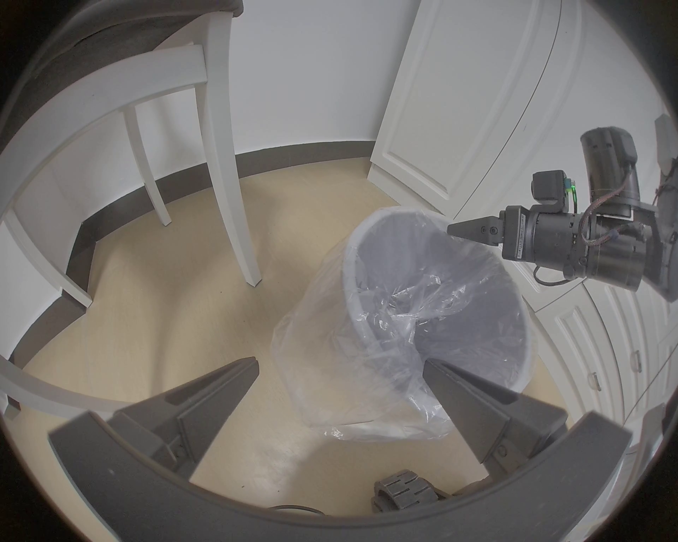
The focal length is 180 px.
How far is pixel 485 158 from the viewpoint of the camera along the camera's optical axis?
14.01 inches

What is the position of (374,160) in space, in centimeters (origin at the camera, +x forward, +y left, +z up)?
(64.7, -14.4, 44.3)

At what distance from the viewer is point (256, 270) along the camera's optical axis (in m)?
0.342

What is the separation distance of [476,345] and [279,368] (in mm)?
306

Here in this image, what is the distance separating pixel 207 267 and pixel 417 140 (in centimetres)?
70.4

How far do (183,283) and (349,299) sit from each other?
0.407m

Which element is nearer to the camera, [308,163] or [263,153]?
[263,153]

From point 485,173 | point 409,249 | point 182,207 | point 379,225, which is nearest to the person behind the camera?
point 379,225

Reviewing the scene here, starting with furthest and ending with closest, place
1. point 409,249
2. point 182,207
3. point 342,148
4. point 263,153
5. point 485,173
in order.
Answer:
point 342,148 > point 263,153 > point 182,207 > point 485,173 > point 409,249

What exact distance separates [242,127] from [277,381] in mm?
717

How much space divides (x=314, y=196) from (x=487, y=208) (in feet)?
1.781

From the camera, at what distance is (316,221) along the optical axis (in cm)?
52.2

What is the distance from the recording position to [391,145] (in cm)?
56.0

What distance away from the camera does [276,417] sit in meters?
0.242

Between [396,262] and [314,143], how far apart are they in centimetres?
71.4

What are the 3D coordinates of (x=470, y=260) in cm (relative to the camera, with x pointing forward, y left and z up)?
(20.7, -17.3, 1.4)

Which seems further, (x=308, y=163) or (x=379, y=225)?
(x=308, y=163)

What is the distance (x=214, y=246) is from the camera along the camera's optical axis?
40.3 cm

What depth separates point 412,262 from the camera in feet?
0.761

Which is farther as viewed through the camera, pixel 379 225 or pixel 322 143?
pixel 322 143

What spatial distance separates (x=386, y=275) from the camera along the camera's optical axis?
230mm

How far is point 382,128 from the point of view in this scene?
548 mm

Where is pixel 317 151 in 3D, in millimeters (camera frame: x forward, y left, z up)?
(712, 94, 530)
